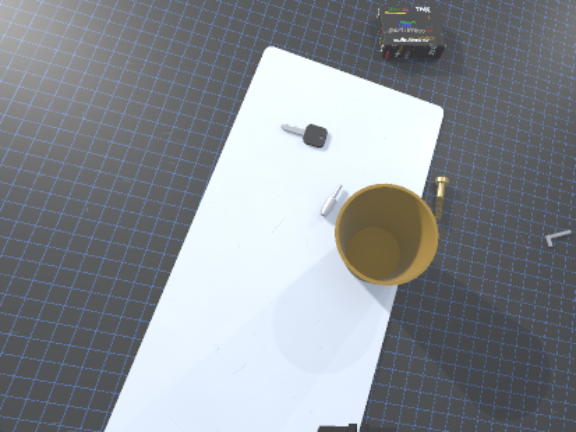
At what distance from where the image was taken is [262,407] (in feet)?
1.340

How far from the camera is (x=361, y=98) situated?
0.488 meters

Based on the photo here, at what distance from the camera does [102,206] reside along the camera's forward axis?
474 millimetres

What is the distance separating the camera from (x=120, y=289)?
45.1 centimetres
